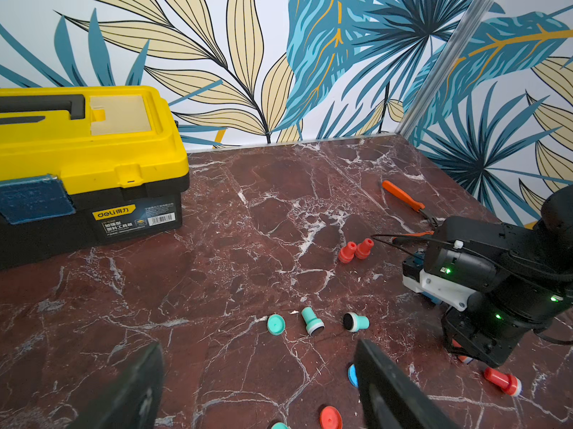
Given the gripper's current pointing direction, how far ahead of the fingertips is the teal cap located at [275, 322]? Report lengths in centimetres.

Looks like 19.2 centimetres.

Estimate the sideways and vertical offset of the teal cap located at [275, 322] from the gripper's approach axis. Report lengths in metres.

It's 0.024 metres right and 0.213 metres down.

